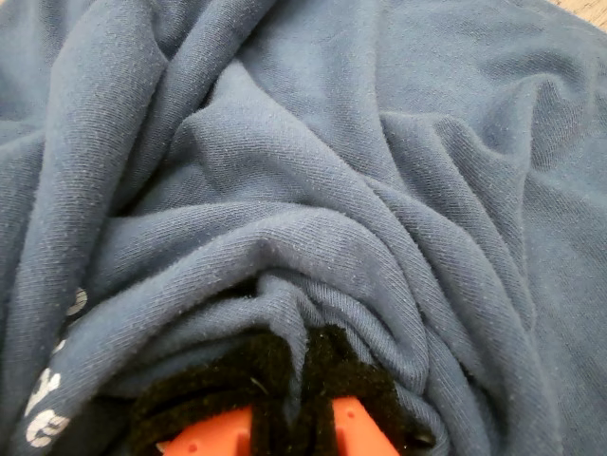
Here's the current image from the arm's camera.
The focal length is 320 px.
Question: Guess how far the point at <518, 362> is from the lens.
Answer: approximately 86 mm

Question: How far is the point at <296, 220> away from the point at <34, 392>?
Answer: approximately 81 mm

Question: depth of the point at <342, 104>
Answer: approximately 115 mm

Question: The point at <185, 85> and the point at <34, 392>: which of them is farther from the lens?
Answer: the point at <185, 85>

